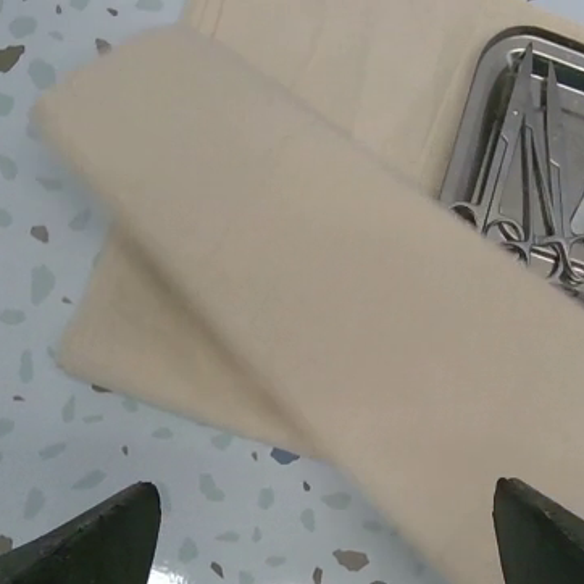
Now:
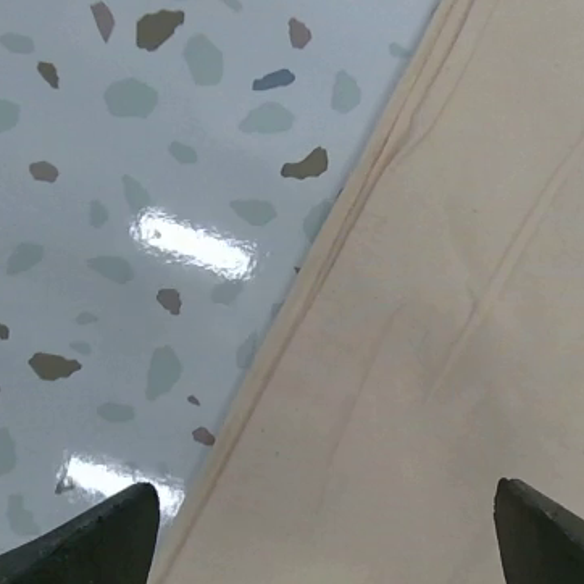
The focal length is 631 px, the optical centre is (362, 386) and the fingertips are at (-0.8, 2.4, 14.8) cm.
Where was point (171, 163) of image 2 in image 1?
[29, 142]
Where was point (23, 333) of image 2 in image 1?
out of view
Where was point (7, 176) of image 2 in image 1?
out of view
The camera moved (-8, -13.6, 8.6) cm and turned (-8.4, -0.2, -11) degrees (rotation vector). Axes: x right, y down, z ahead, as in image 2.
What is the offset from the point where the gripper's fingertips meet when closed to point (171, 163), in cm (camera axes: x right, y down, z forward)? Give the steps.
Same point in image 1: (29, 142)
Lens distortion: small
Corrected for the turn = (29, 142) rotated by (8.4, 0.2, 11) degrees = (71, -36)
Shift in y = -36 - 163 = -199 px
Pixels from centre = -36 - 386 = -422 px
Depth = (focal length * move down - pixels from centre * move ahead) / shift = (631 * (-13.6) - (-422) * 8.6) / (-199) = (-8581.6 - (-3629.2)) / (-199) = -4952.4 / (-199) = 24.9 cm
Right of the camera = (x - centre x) * depth / focal length = (171 - 362) * 24.9 / 631 = -7.5 cm
Down from the camera = (y - centre y) * depth / focal length = (163 - 386) * 24.9 / 631 = -8.8 cm
From the fingertips = (right, down, depth) - fingertips = (-7.5, -8.8, 24.9) - (-0.8, 2.4, 14.8) = (-6.7, -11.2, 10.1) cm
Between the fingers? no
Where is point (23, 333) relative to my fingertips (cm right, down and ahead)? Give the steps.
Same point in image 1: out of view, so can't triangulate
Depth by eye: about 24.1 cm
Right of the camera: about -13.1 cm
Down from the camera: about -2.0 cm
From the fingertips = (right, down, depth) - fingertips = (-13.1, -2.0, 24.1) - (-0.8, 2.4, 14.8) = (-12.3, -4.4, 9.3) cm
Between the fingers? no
